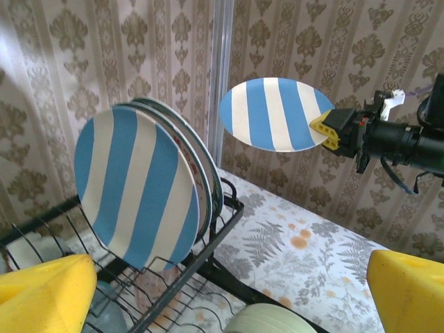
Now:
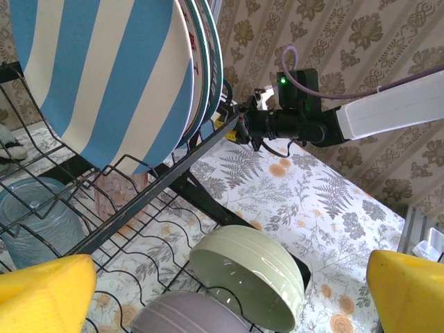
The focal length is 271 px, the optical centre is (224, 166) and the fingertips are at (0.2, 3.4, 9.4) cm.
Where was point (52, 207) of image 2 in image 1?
[105, 307]
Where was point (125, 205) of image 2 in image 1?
[160, 297]
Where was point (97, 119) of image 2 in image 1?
[134, 230]
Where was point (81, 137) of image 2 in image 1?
[122, 245]
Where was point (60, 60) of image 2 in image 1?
[106, 191]
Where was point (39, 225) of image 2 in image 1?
[95, 322]
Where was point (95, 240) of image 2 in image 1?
[137, 331]
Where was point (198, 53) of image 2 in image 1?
[199, 174]
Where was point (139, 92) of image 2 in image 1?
[162, 208]
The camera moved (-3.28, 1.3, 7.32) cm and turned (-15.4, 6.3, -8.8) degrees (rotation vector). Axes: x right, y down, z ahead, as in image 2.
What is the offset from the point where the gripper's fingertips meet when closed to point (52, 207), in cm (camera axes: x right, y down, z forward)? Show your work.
Same point in image 1: (105, 307)
Lens distortion: small, but the point shifts too little to triangulate reliably
Estimated depth ~ 25.6 cm
Right of the camera ~ -16.4 cm
Down from the camera ~ 3.9 cm
Offset = (right, down, depth) - fingertips = (-16.4, 3.9, 25.6) - (0.2, 3.4, 9.4) = (-16.6, 0.5, 16.2) cm
Between the fingers? no
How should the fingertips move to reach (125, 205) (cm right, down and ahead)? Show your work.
Same point in image 1: (160, 297)
Lens distortion: small
Without the rotation = (160, 297) rotated by (15.4, -6.3, 8.8) degrees = (121, 206)
Shift in x = 121 - 125 = -4 px, too small to triangulate
Estimated depth ~ 19.6 cm
Right of the camera = (x - centre x) * depth / focal length = (125 - 224) * 19.6 / 271 = -7.2 cm
Down from the camera = (y - centre y) * depth / focal length = (205 - 166) * 19.6 / 271 = 2.8 cm
Offset = (right, down, depth) - fingertips = (-7.2, 2.8, 19.6) - (0.2, 3.4, 9.4) = (-7.4, -0.6, 10.2) cm
Between the fingers? no
